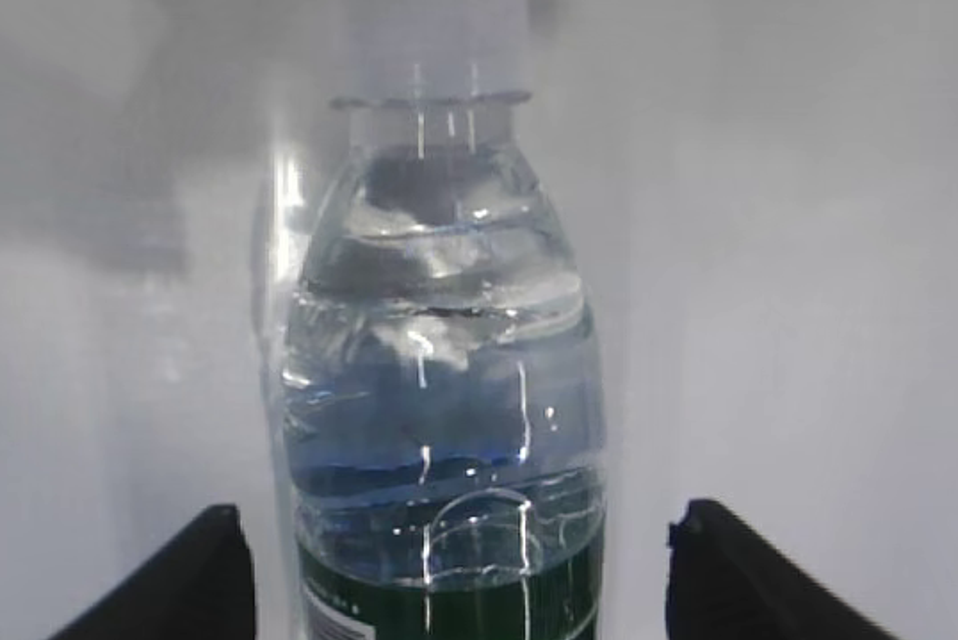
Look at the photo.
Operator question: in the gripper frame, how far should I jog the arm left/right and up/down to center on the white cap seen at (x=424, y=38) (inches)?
Move the gripper 0.2 inches left and 2.4 inches up.
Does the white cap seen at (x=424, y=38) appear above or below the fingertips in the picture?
The white cap seen at (x=424, y=38) appears above the fingertips in the picture.
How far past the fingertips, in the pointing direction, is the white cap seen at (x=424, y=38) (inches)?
Looks like 1.5 inches.
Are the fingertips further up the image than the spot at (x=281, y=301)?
No.
